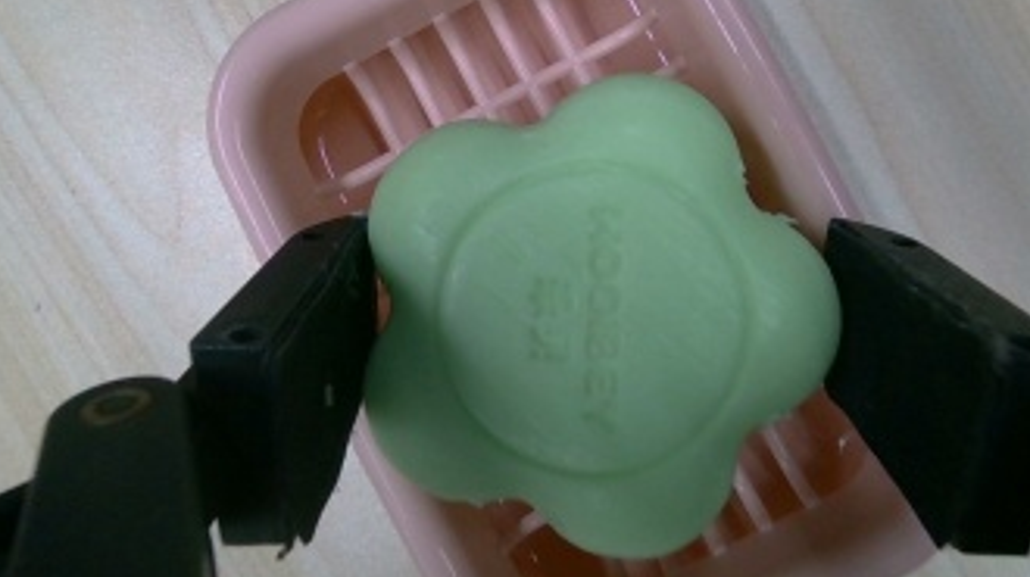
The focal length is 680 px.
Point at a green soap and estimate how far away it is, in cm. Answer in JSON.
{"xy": [610, 332], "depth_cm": 7.0}
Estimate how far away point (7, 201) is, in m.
0.141
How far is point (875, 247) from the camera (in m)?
0.081
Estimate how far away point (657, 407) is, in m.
0.070
